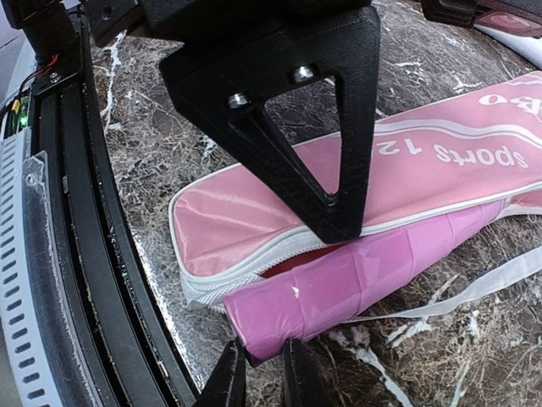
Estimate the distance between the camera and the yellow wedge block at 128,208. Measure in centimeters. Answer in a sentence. I can't see the yellow wedge block here.
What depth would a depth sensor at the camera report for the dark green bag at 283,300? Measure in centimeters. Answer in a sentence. I don't see a dark green bag.
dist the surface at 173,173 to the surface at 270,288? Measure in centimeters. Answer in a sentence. The Euclidean distance from the surface at 173,173 to the surface at 270,288 measures 13.5 cm.
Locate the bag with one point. 318,160
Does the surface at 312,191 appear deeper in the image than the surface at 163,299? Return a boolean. False
